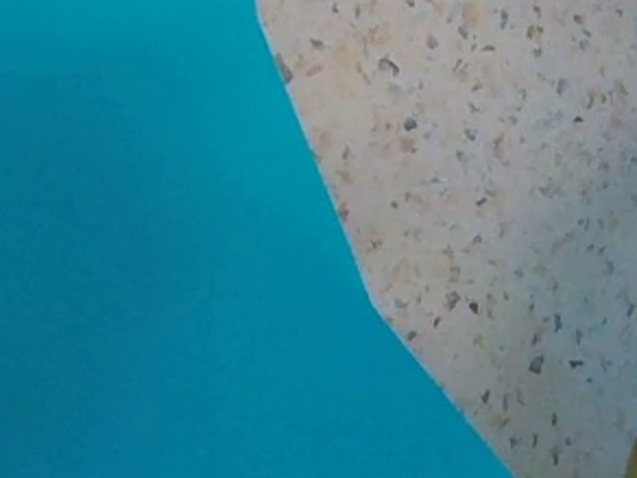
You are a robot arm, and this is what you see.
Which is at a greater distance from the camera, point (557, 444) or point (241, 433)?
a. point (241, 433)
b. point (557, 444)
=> b. point (557, 444)
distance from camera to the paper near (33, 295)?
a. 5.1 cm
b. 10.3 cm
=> b. 10.3 cm
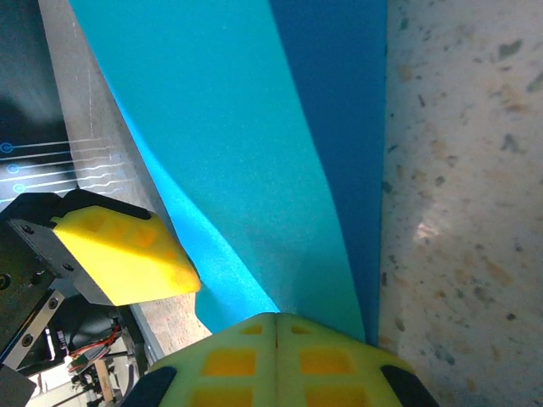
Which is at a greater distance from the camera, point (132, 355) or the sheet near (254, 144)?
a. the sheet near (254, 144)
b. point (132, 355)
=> b. point (132, 355)
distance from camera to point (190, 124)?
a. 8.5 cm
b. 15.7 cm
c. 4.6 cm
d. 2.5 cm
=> a. 8.5 cm
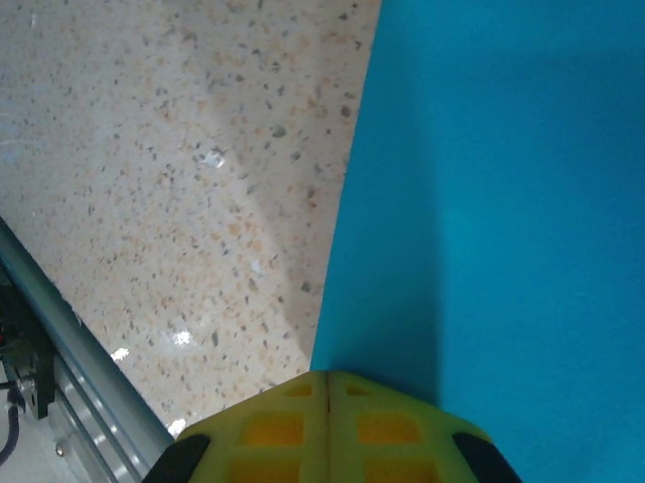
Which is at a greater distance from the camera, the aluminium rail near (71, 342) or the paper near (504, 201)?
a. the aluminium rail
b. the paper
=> a. the aluminium rail
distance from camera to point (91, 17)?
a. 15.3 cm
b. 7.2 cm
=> a. 15.3 cm
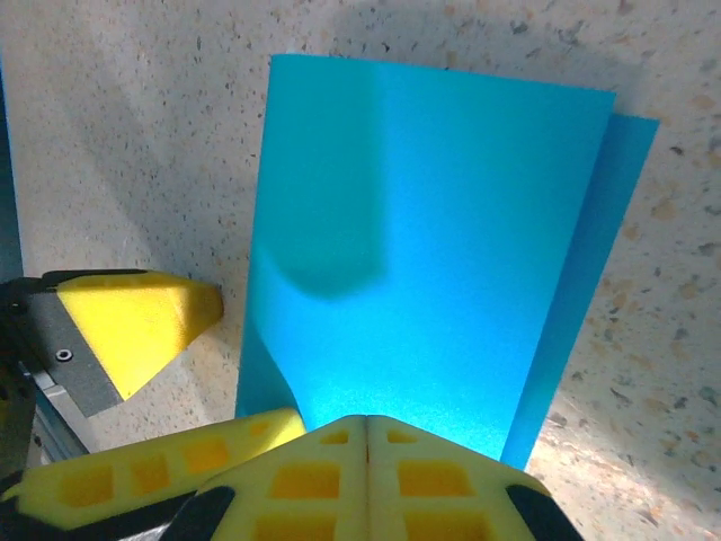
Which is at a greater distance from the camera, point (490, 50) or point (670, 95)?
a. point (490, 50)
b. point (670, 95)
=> a. point (490, 50)
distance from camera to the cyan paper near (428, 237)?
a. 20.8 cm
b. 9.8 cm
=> b. 9.8 cm
